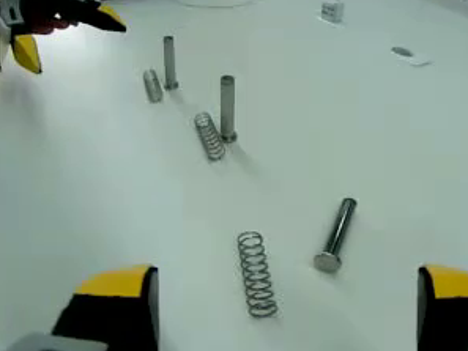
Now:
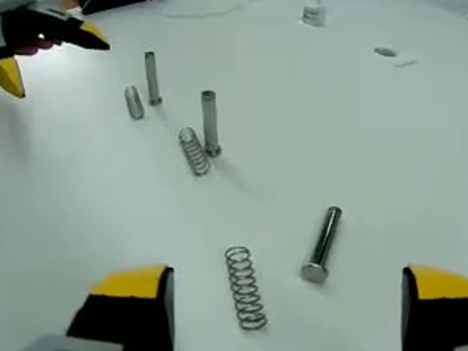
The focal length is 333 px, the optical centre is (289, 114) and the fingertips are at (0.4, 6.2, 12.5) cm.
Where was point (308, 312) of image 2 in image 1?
[319, 302]
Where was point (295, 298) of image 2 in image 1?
[307, 287]
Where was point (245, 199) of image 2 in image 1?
[258, 186]
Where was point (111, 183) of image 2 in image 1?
[123, 164]
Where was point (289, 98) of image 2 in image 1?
[305, 90]
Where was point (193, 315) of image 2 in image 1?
[198, 303]
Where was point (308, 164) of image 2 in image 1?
[322, 155]
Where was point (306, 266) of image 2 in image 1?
[319, 255]
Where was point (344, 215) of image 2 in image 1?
[359, 207]
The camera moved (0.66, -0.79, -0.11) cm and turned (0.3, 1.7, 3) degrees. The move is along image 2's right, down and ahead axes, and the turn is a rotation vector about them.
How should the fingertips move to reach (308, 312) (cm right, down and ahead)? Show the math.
Same point in image 1: (319, 302)
Lens distortion: too large to triangulate
Depth by eye ≈ 16.8 cm
Right of the camera ≈ 1.1 cm
Down from the camera ≈ 11.5 cm
From the fingertips = (right, down, depth) − fingertips = (1.1, 11.5, 16.8) − (0.4, 6.2, 12.5) = (0.7, 5.3, 4.3) cm
Is that point where the fingertips would close? no
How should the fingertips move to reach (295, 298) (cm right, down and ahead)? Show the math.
Same point in image 1: (307, 287)
Lens distortion: too large to triangulate
Depth by eye ≈ 17.6 cm
Right of the camera ≈ 0.4 cm
Down from the camera ≈ 10.9 cm
From the fingertips = (right, down, depth) − fingertips = (0.4, 10.9, 17.6) − (0.4, 6.2, 12.5) = (0.0, 4.7, 5.1) cm
Is that point where the fingertips would close? no
